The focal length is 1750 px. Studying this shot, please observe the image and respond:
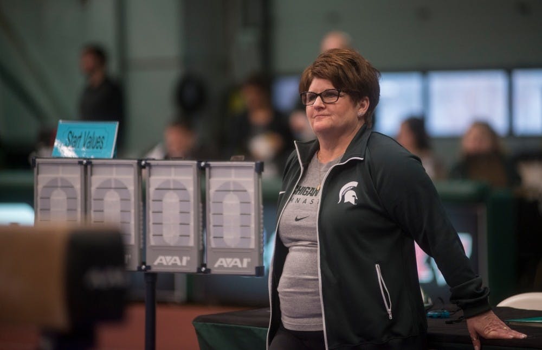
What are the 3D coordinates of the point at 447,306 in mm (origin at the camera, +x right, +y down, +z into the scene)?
(798, 592, 7910)

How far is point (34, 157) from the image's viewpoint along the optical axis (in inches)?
315

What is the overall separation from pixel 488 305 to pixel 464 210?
727cm

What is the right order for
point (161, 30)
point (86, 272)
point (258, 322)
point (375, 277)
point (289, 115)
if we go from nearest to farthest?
point (86, 272)
point (375, 277)
point (258, 322)
point (289, 115)
point (161, 30)

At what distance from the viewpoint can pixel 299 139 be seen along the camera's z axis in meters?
16.7

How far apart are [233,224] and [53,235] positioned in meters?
4.09

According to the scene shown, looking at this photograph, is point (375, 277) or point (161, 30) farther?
point (161, 30)

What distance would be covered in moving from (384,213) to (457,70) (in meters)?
21.5

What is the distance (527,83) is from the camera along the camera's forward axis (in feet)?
88.6

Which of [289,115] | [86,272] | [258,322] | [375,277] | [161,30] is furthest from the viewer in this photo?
[161,30]

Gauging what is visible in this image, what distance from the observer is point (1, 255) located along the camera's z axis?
3566mm

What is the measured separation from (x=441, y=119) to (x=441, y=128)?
0.15 m

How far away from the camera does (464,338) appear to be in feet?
21.8

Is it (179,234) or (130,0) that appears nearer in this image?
(179,234)

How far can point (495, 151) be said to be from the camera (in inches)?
656

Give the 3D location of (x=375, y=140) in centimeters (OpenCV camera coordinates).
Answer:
(40, -13, 675)

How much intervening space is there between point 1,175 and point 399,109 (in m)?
12.9

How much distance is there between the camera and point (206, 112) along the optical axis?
29.0 metres

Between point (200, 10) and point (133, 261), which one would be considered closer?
point (133, 261)

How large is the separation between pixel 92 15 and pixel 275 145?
1294 cm

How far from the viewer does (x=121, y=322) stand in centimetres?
348

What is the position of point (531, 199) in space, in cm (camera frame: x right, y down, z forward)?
(224, 21, 1508)

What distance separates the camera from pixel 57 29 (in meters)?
29.4
